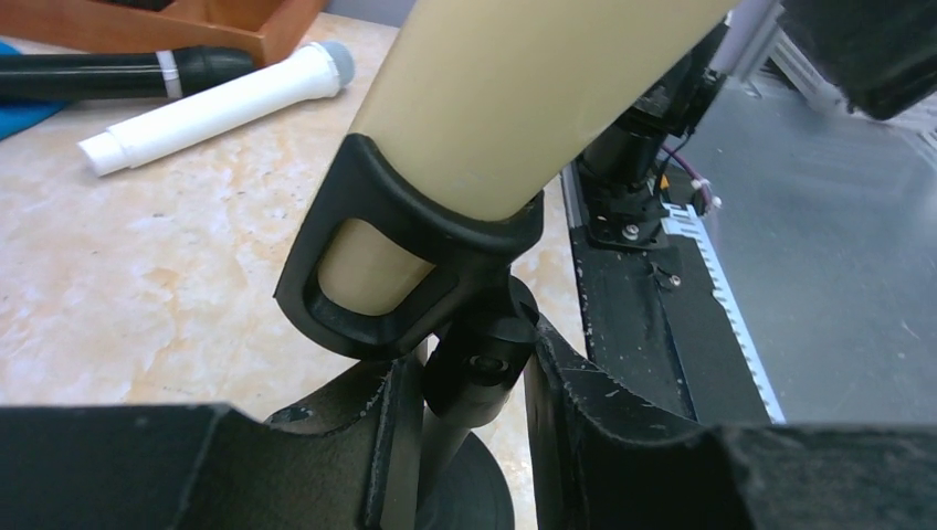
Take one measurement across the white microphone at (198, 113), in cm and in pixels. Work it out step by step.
Physical size ≈ 22.5 cm
Edge pixels: (86, 154), (351, 58)
Size in the image = √((351 − 86)² + (154 − 58)²) = 282 px
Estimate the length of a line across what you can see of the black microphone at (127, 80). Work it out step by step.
Physical size ≈ 3.3 cm
Edge pixels: (126, 54), (128, 97)
Size in the image = √((128 − 126)² + (97 − 54)²) = 43 px
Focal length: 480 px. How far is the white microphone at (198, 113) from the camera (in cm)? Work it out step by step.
Distance = focal length × physical size / size in the image = 480 × 22.5 / 282 = 38.3 cm
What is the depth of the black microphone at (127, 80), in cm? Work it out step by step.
Distance = focal length × physical size / size in the image = 480 × 3.3 / 43 = 36.8 cm
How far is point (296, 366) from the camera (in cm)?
27.5
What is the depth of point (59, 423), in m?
0.033
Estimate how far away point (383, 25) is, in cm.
59.0
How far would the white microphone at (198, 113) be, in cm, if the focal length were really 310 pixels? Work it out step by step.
Distance = focal length × physical size / size in the image = 310 × 22.5 / 282 = 24.7 cm
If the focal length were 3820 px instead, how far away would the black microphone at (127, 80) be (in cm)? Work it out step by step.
Distance = focal length × physical size / size in the image = 3820 × 3.3 / 43 = 293.2 cm
